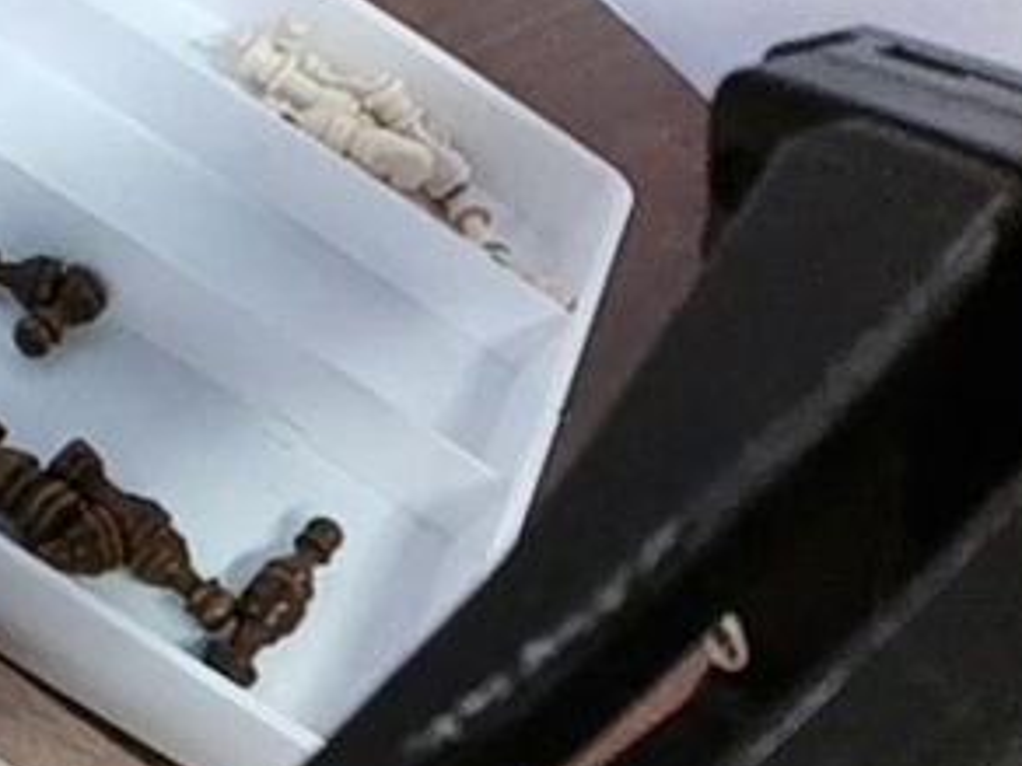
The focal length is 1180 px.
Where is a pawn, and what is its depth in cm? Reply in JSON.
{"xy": [155, 543], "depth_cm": 27.9}
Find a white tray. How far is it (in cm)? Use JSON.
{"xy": [8, 19], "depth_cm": 35.4}
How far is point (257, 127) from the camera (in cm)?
35.7
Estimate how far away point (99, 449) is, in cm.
29.9
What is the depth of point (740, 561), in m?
0.07
